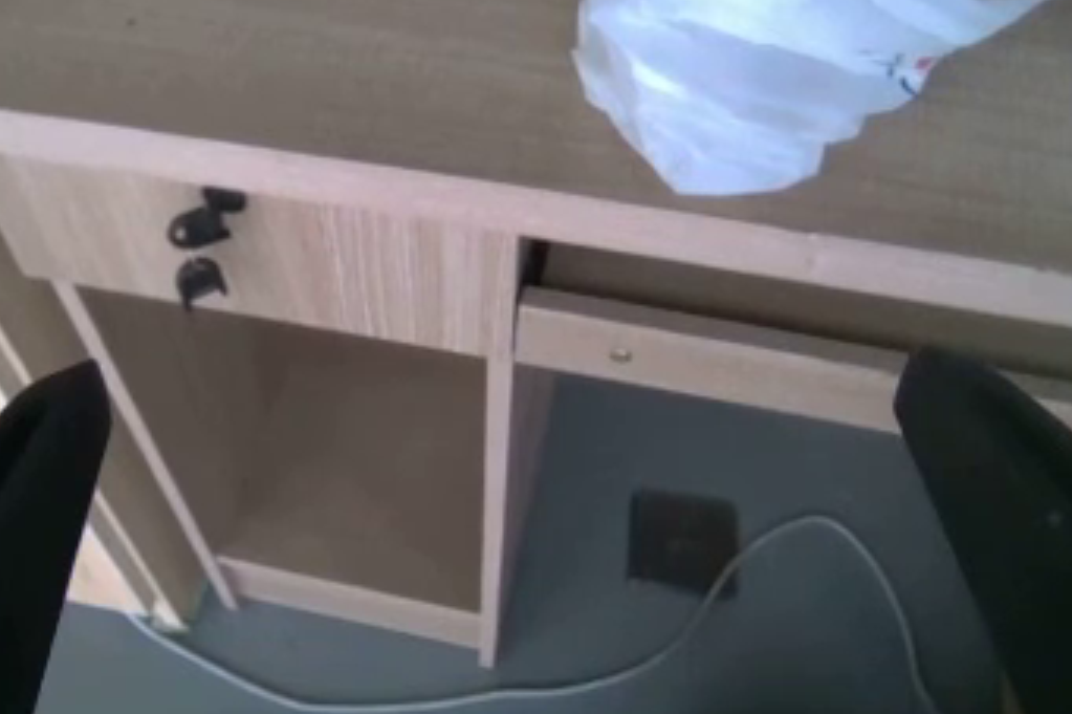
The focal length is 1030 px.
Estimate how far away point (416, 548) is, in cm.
101.9
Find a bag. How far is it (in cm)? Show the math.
Position in the image: (762, 33)
Edges: (580, 22), (1013, 22)
Size in pixels = 1013 - 580 = 433 px
True size ≈ 16.2 cm
Distance from the camera = focal length * true size / size in pixels = 1030 * 16.2 / 433 = 38.5 cm
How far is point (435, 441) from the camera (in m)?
1.073
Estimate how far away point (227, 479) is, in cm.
99.7
